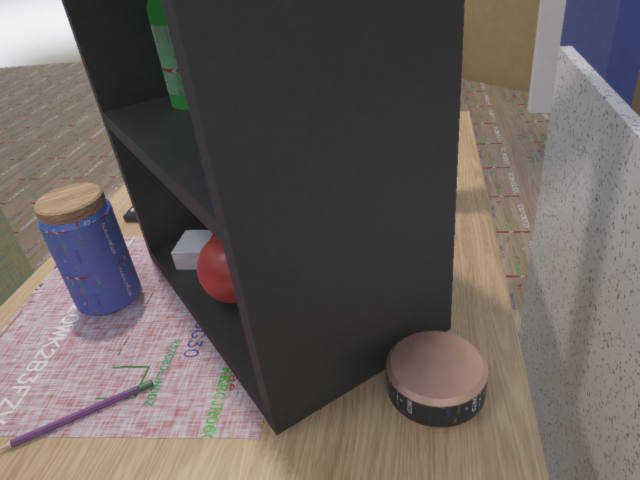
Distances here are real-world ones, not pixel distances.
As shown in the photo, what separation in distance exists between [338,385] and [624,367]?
0.401 metres

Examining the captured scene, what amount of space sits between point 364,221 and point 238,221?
105 mm

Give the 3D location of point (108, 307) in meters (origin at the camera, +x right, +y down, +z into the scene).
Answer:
(-0.239, 0.076, 0.587)

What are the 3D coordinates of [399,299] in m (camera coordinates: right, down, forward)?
(0.069, 0.052, 0.453)

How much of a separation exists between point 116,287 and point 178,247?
0.084 m

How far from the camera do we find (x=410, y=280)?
45.1 cm

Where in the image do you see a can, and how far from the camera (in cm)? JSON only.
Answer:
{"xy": [437, 379], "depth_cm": 42.5}

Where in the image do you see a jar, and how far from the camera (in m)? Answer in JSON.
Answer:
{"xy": [88, 248], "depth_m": 0.545}

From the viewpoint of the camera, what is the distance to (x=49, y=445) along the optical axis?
0.454m

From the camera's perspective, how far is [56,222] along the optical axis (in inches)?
20.68

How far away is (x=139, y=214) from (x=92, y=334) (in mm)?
153

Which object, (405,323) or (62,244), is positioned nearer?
(405,323)

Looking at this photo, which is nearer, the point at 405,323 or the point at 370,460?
the point at 370,460

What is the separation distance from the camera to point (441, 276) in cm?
47.4

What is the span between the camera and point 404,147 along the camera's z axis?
0.381 meters

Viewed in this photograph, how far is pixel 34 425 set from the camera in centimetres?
47.4

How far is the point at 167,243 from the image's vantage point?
2.213 ft

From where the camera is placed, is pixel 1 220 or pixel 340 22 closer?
pixel 340 22

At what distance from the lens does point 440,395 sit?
1.351 feet
